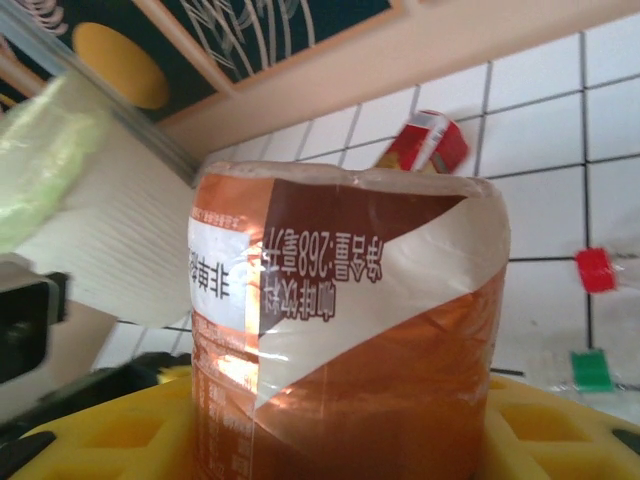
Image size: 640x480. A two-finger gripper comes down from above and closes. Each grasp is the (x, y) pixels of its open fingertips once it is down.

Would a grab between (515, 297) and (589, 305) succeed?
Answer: No

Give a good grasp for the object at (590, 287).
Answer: [[564, 286], [635, 279]]

